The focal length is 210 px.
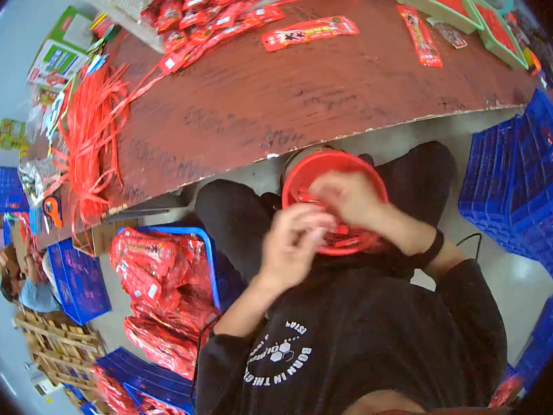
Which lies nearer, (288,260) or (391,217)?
(288,260)

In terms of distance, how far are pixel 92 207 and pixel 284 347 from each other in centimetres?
63.9

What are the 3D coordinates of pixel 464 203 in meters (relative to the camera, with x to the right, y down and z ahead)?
(0.805, -0.007, 0.637)

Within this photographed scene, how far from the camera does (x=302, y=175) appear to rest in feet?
1.50

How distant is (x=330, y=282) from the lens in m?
0.31

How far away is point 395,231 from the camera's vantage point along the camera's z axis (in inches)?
11.16

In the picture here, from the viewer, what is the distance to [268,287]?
271 mm

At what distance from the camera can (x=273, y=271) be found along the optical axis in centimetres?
26.4

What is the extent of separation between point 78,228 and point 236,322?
2.811 feet

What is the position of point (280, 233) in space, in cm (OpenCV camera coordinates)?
(0.5, 3.1, 24.8)

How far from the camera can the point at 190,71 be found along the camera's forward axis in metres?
0.43

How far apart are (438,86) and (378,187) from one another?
0.978 feet

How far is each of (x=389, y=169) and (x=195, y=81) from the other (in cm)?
62.6

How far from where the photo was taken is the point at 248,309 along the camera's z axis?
0.917ft

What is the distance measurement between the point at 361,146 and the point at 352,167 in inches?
12.46

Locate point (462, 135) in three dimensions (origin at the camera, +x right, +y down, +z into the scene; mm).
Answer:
(821, -297, 615)

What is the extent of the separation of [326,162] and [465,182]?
704mm

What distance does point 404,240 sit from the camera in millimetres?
281

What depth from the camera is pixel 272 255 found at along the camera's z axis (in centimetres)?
25.8
